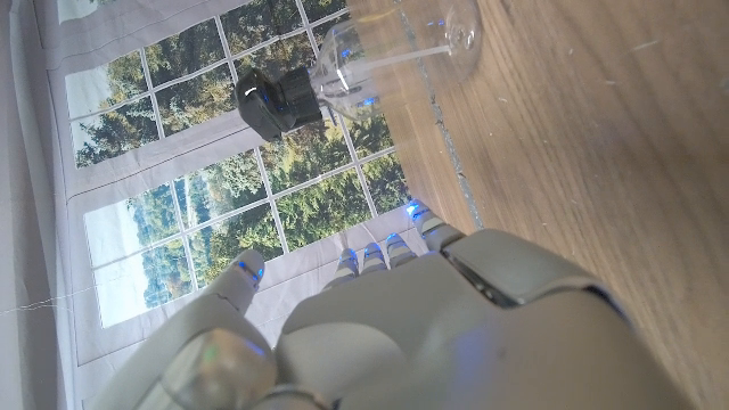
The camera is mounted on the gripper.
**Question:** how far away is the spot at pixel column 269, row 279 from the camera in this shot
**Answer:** The camera is 52.3cm from the spot at pixel column 269, row 279.

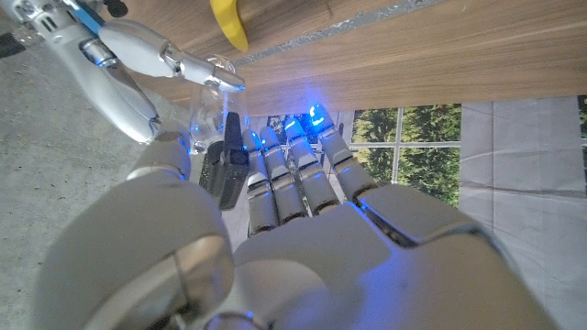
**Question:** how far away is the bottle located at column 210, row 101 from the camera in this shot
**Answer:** The camera is 21.1cm from the bottle located at column 210, row 101.

